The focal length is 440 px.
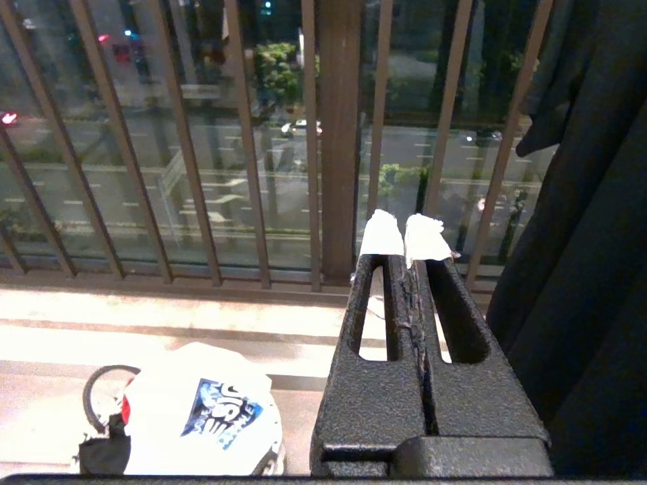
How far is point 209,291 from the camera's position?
1.17 meters

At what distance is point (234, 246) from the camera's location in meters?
1.13

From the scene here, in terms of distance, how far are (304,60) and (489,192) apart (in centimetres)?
46.2

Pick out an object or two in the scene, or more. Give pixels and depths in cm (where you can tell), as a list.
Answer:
- laundry basket (97, 391)
- garment (200, 411): 81.9 cm

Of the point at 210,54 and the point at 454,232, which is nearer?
the point at 210,54

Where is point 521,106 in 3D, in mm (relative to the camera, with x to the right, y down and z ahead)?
(361, -249, 764)

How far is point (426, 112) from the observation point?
2.661 ft

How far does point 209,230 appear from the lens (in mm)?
1064

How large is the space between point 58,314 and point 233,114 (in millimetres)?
731

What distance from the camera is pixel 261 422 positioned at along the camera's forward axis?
2.758 feet

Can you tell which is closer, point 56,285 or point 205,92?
point 205,92

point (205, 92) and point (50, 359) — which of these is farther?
point (50, 359)

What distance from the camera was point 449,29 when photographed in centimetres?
70.8

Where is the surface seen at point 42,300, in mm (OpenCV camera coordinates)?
(-734, 153, 1212)

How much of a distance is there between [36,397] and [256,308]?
27.66 inches

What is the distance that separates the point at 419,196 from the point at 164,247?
644mm

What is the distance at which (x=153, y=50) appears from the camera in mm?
803

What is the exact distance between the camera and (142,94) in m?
0.86
